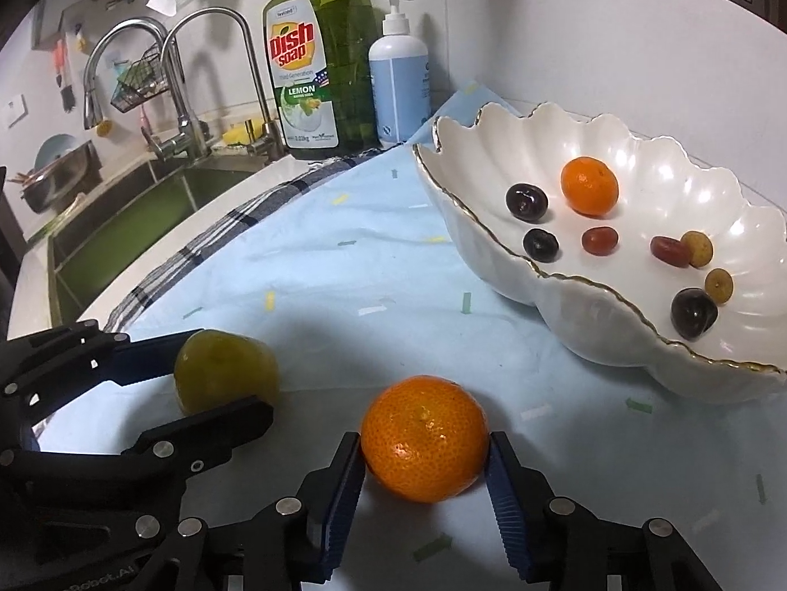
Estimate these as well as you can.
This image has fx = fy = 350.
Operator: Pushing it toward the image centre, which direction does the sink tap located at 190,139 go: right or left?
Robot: right
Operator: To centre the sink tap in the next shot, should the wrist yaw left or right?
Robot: left
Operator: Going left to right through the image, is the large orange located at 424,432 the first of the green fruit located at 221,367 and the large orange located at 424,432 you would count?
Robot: no
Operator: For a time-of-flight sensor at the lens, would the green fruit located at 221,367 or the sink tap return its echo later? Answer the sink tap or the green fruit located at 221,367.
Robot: the sink tap
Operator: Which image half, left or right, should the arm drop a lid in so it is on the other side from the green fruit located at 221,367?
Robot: right
